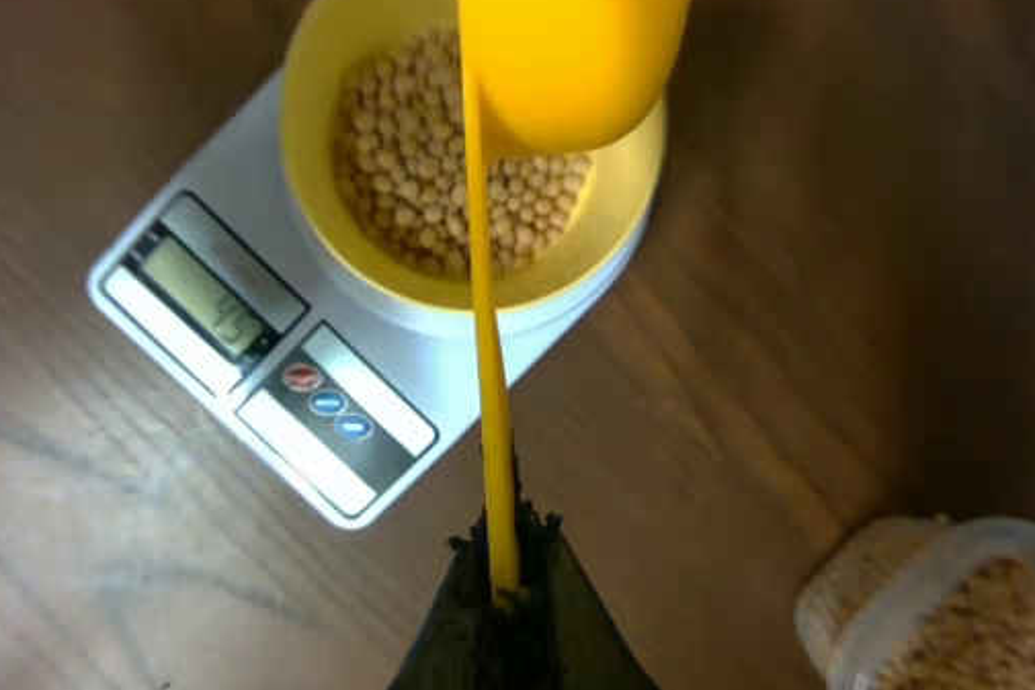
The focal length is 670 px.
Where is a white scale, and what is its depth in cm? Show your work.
Position in the image: (326, 367)
Edge pixels: (176, 177), (451, 446)
Size in the image = sqrt((451 - 176)^2 + (446 - 177)^2) = 385 px
Actual size ≈ 15.1 cm
Depth = focal length * actual size / size in the image = 670 * 15.1 / 385 = 26.3 cm
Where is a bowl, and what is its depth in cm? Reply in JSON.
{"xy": [359, 19], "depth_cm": 21.0}
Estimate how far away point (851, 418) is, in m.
0.31
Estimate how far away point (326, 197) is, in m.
0.21
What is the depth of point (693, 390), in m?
0.30
